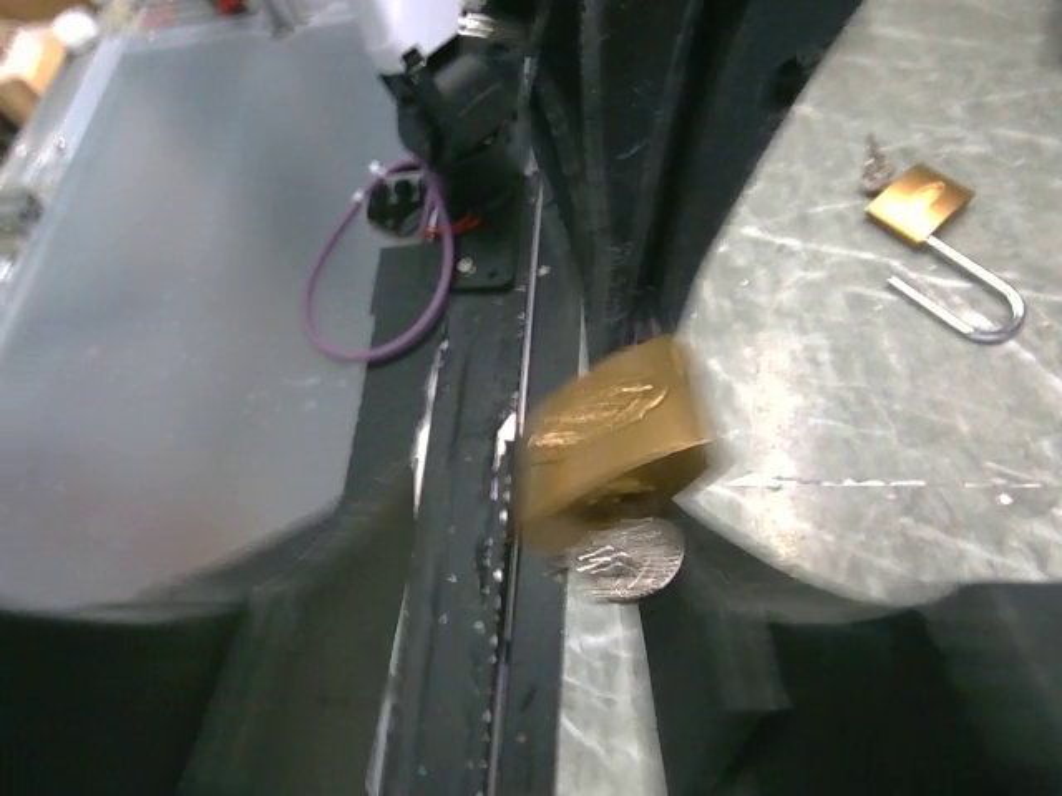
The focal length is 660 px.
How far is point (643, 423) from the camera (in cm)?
10.5
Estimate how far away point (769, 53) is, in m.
0.112
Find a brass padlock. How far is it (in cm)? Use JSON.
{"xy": [621, 438], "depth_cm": 10.5}
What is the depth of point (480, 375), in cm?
47.1
